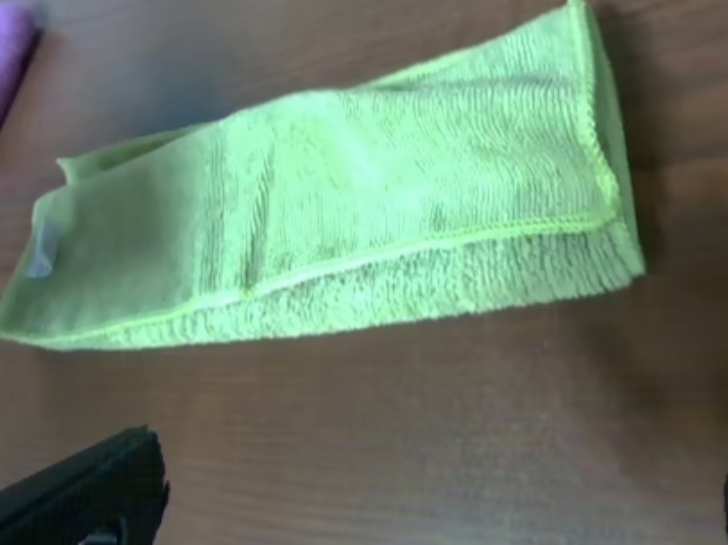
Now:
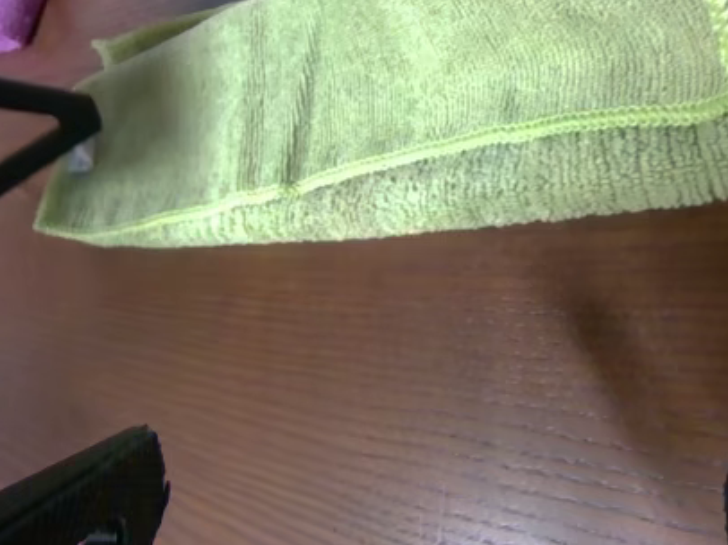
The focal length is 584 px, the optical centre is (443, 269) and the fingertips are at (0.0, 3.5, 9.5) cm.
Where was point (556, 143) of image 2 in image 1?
[477, 248]
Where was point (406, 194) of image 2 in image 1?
[353, 294]
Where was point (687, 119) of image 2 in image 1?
[577, 227]
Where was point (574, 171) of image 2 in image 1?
[493, 270]
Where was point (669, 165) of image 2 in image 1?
[567, 264]
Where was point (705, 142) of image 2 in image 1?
[593, 245]
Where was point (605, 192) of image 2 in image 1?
[518, 287]
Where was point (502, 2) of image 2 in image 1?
[427, 137]
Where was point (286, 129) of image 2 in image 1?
[244, 239]
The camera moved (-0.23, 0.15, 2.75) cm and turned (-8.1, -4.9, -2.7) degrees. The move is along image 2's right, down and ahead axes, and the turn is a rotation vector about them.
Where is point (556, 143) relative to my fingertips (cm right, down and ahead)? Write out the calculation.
Same point in image 1: (477, 248)
Lens distortion: small
Corrected for the turn = (477, 248) rotated by (8.1, 4.9, 2.7) degrees = (531, 167)
Parallax in x = 531 - 556 = -25 px
Pixels from centre = 531 - 443 = 88 px
Depth = (focal length * move right - pixels from centre * move ahead) / parallax = (584 * (-0.23) - 88 * 2.75) / (-25) = (-134.32 - 242) / (-25) = -376.32 / (-25) = 15.1 cm
Right of the camera = (x - centre x) * depth / focal length = (556 - 443) * 15.1 / 584 = 2.9 cm
Down from the camera = (y - centre y) * depth / focal length = (143 - 269) * 15.1 / 584 = -3.3 cm
Offset = (right, down, depth) - fingertips = (2.9, -3.3, 15.1) - (0.0, 3.5, 9.5) = (2.9, -6.8, 5.6) cm
Between the fingers? no
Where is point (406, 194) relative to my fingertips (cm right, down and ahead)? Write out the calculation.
Same point in image 1: (353, 294)
Lens distortion: small
Corrected for the turn = (353, 294) rotated by (8.1, 4.9, 2.7) degrees = (404, 208)
Parallax in y = 208 - 194 = 14 px
Pixels from centre = 208 - 269 = -61 px
Depth = (focal length * move down - pixels from centre * move ahead) / parallax = (584 * 0.15 - (-61) * 2.75) / 14 = (87.6 - (-167.75)) / 14 = 255.35 / 14 = 18.2 cm
Right of the camera = (x - centre x) * depth / focal length = (406 - 443) * 18.2 / 584 = -1.2 cm
Down from the camera = (y - centre y) * depth / focal length = (194 - 269) * 18.2 / 584 = -2.3 cm
Offset = (right, down, depth) - fingertips = (-1.2, -2.3, 18.2) - (0.0, 3.5, 9.5) = (-1.2, -5.8, 8.7) cm
Between the fingers? no
